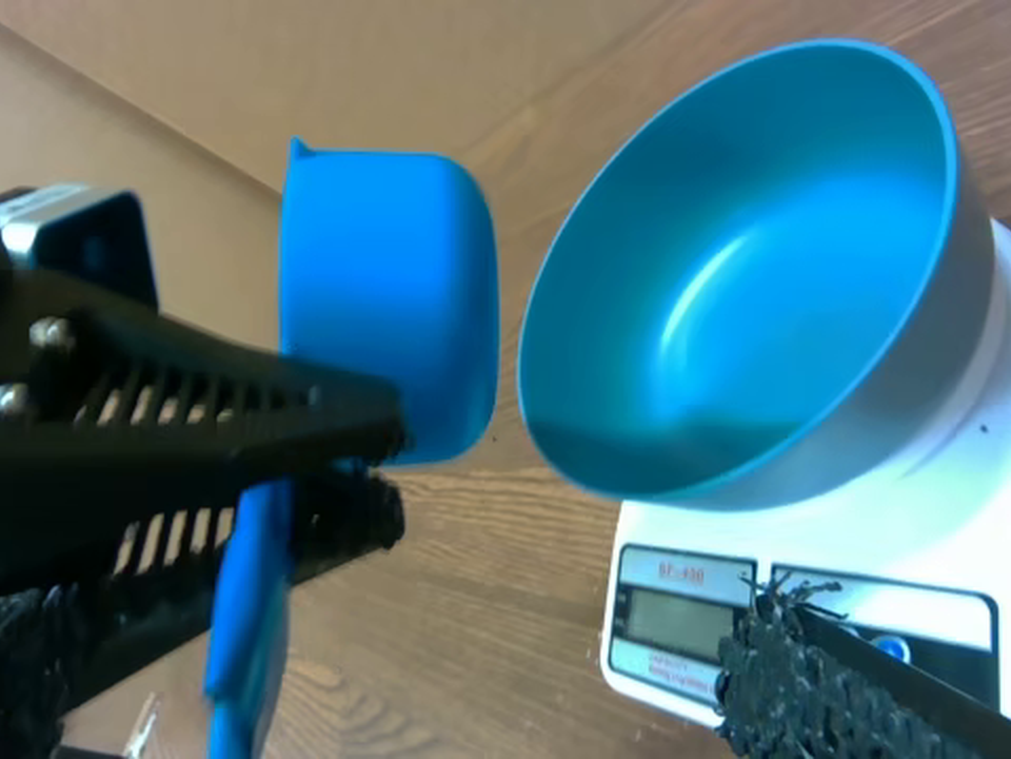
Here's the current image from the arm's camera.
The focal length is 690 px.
Q1. After flipping this image so left swaps with right, is the white scale seen at x=929, y=534 on the left or right?
A1. left

Q2. Would a gripper starting at the left edge of the image have more or less risk of hitting the display than one at the right edge?
A2. less

Q3. If only a small patch of counter is free, is the display the better one to put there rather than the blue bowl seen at x=761, y=296?
A3. yes

Q4. Which item needs only a narrow doorway for the arm to carry it through, the blue bowl seen at x=761, y=296 or the display?
A4. the display

Q5. Suppose someone pokes the display so it slides left in the picture; does it go toward the centre or away from the centre of the frame?
A5. toward the centre

